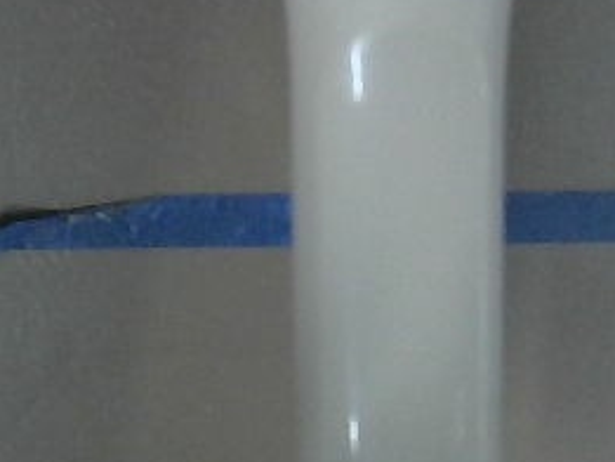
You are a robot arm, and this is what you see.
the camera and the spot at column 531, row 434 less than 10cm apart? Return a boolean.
False
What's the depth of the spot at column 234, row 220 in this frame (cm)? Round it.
18
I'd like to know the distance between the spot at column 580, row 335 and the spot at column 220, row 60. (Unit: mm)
83
